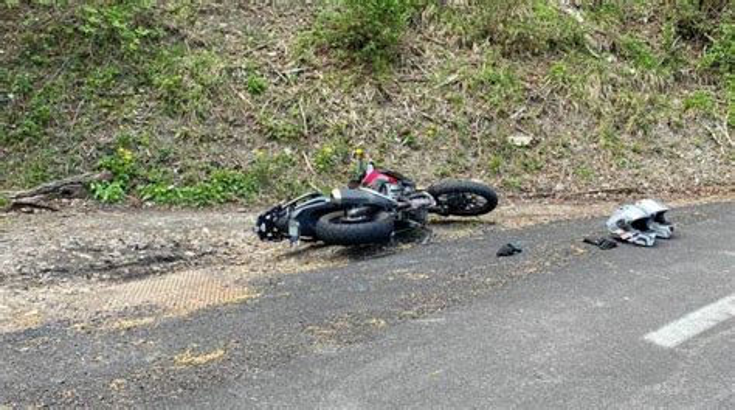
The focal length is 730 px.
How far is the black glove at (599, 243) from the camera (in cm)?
553.5
